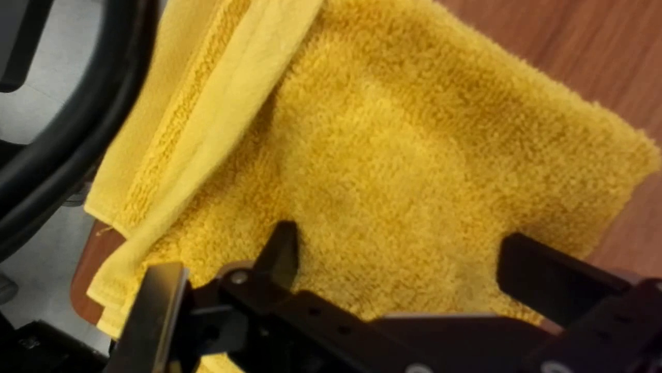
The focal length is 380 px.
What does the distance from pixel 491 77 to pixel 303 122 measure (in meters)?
0.066

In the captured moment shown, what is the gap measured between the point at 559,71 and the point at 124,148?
0.552 feet

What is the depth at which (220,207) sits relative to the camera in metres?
0.151

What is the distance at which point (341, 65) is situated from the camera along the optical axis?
0.443ft

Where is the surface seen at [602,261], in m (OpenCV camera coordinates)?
(0.098, 0.027, 0.138)

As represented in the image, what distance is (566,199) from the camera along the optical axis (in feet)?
0.419

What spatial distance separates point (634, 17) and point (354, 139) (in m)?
0.102

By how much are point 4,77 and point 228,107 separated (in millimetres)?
186

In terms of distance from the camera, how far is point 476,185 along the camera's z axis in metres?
0.136

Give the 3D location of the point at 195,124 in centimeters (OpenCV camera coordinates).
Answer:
(-5.4, -2.5, 14.8)

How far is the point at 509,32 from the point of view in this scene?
0.132 meters

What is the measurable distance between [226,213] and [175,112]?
45 mm

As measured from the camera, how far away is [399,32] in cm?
12.9

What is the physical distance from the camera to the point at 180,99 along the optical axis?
0.149m

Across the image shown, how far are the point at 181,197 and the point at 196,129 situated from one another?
0.027m

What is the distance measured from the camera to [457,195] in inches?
5.41

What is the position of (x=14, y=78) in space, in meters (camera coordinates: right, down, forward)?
(-0.199, -0.068, 0.237)

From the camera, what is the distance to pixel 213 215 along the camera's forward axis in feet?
0.497
